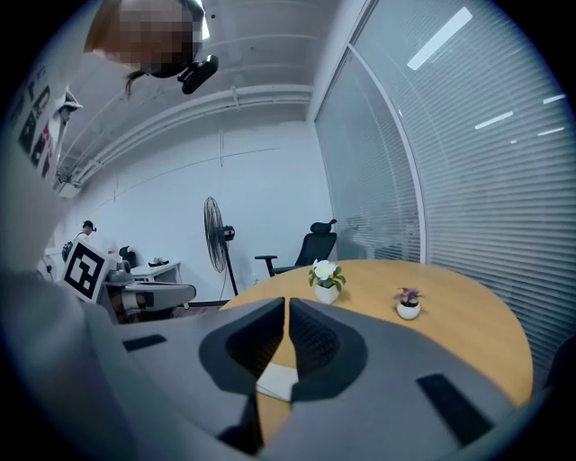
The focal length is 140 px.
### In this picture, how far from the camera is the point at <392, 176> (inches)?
Relative to the camera, the point at <392, 176> sits at a depth of 27 in.

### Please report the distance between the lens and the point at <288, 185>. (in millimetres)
The distance from the camera to the point at <288, 185> is 1786 mm.

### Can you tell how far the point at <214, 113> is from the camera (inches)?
From the lens, the point at <214, 113> is about 65 in away.

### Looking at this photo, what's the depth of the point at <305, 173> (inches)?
The range from the camera to the point at <305, 173> is 71 in.

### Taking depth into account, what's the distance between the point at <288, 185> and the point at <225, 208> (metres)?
The distance separating the point at <288, 185> and the point at <225, 208> is roughly 0.92 m.

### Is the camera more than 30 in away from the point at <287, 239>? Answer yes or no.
yes

